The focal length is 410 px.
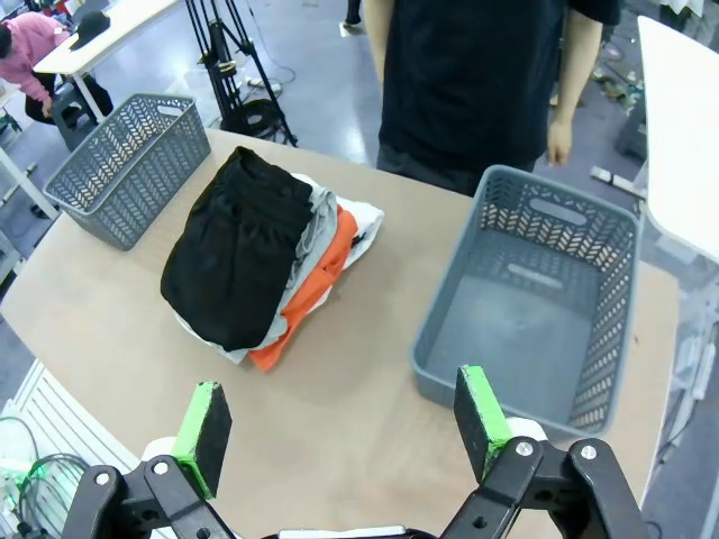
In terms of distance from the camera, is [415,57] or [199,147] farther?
[199,147]

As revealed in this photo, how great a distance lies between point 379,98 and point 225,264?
202.6cm

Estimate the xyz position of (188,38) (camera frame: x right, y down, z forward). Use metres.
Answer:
(-1.527, -2.149, 2.979)

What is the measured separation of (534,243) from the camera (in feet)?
1.929

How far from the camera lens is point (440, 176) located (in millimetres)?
832

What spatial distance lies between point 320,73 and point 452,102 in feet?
6.663

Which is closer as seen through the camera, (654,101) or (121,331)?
(121,331)

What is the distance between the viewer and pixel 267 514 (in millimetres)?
438

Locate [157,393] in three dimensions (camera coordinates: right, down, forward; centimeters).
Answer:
(-29.2, 16.4, 52.8)

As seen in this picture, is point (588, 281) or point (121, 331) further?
point (121, 331)

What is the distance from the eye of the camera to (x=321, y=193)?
1.621 ft

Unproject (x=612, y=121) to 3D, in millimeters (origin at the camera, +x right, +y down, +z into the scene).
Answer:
(1526, -954, 2009)

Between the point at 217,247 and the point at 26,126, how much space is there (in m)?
4.150

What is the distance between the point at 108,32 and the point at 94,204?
137.6cm

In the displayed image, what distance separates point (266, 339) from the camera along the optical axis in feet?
1.624

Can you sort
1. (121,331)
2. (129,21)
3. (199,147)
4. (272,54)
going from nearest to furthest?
(121,331) < (199,147) < (129,21) < (272,54)

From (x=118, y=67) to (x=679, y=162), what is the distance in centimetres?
408.2

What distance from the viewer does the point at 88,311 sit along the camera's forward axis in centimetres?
61.2

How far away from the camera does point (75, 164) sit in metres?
0.670

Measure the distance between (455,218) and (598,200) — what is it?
229 mm

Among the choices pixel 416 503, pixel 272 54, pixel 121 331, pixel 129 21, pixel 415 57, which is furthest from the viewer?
pixel 272 54

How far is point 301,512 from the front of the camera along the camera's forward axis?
43.6 centimetres

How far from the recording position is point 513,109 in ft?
2.131
